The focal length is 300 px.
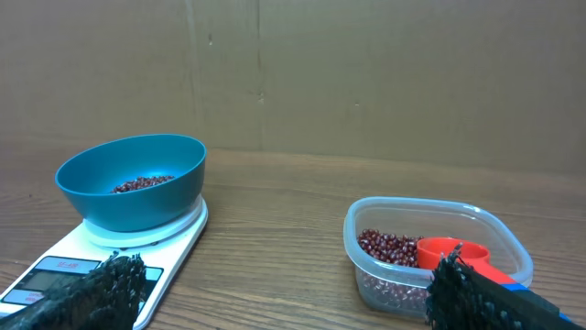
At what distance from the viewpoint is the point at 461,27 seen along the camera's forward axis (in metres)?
0.49

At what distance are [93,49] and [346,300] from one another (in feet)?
2.24

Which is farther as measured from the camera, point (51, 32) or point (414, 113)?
point (51, 32)

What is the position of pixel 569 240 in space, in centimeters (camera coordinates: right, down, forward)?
(36.6, 10.1, 38.7)

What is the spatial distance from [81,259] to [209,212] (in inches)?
6.47

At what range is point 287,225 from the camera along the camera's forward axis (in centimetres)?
41.5

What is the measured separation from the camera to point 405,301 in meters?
0.27

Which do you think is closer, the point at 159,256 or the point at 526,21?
the point at 159,256

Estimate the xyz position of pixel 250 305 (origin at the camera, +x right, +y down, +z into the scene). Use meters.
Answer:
(-0.040, 0.143, 0.297)

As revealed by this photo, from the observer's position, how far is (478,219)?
12.46 inches

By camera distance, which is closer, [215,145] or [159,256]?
[159,256]

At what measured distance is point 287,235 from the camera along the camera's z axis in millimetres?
395

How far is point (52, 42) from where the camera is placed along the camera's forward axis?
628 mm

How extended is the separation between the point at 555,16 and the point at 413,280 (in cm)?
50.6

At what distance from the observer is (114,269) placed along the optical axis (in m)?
0.08

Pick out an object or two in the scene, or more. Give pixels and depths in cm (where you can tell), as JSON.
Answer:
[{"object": "white scale", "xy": [102, 257]}, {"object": "cardboard wall", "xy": [366, 73], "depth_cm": 54.9}, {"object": "blue bowl", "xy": [133, 181], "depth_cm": 41.9}, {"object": "red scoop", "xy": [432, 257], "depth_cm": 28.2}]

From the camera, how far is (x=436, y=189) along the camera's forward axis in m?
0.50

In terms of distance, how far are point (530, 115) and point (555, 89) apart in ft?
0.17
